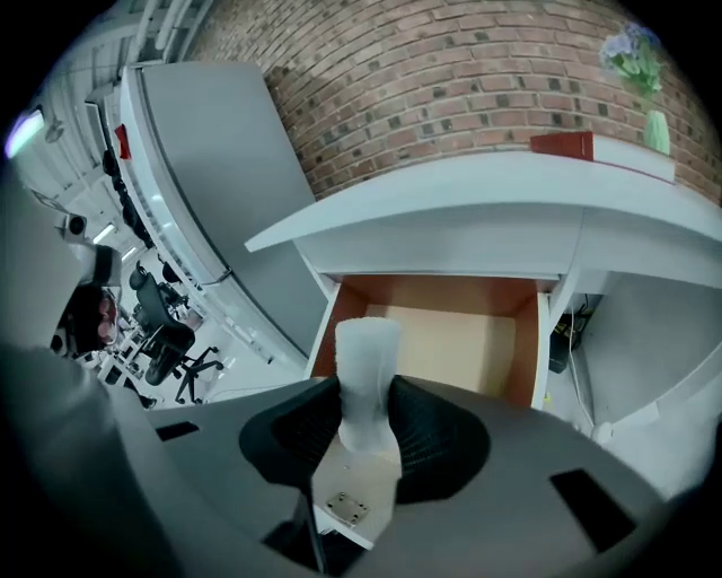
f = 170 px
The distance between the lens and the open drawer at (468, 340) is 10.2 inches.
Of the spot at (517, 326) and the spot at (308, 146), the lower depth value goes to the spot at (517, 326).
When the spot at (299, 156) and the spot at (517, 322) are compared by distance to the camera, the closer is the spot at (517, 322).
The open drawer at (468, 340) and the spot at (517, 322) sit about 3.4 inches from each other.
